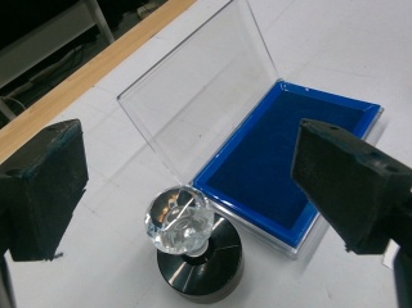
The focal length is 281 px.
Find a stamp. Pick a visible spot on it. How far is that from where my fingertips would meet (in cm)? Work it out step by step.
Where the fingertips would meet: pixel (188, 142), depth ≈ 10.8 cm
Stamp: pixel (184, 221), depth ≈ 13.0 cm
Ahead = object depth − fingertip depth = 13.0 − 10.8 = 2.2 cm
Right of the fingertips ≈ 0.0 cm
Down from the fingertips ≈ 3.6 cm
Distance = √(ahead² + right² + down²) = √(2.2² + 0.0² + 3.6²) = 4.2 cm
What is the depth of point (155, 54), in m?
0.376
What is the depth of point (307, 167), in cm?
9.8
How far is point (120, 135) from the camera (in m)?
0.291
